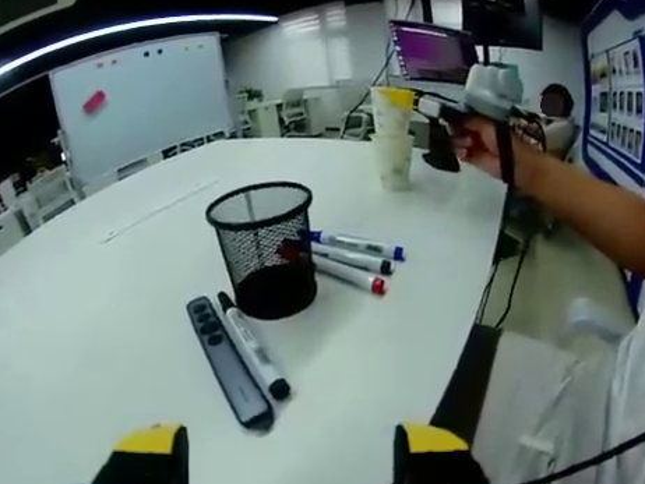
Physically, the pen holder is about thirteen centimetres in length.
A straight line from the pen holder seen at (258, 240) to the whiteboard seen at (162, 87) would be one hundred forty centimetres long.
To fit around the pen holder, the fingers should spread seven centimetres.
